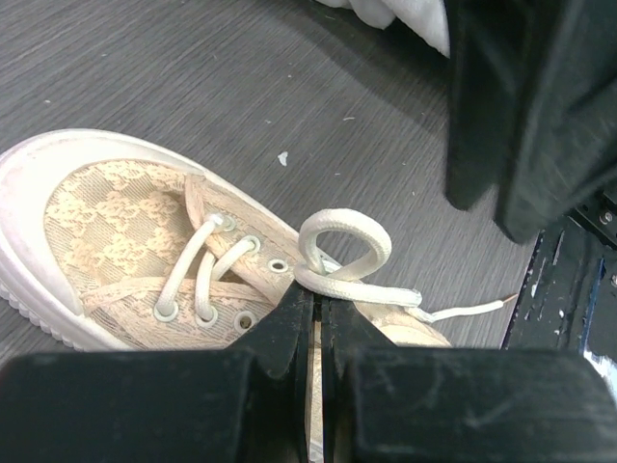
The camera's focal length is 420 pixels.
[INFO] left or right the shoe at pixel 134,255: Left.
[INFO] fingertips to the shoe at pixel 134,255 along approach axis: 16 mm.
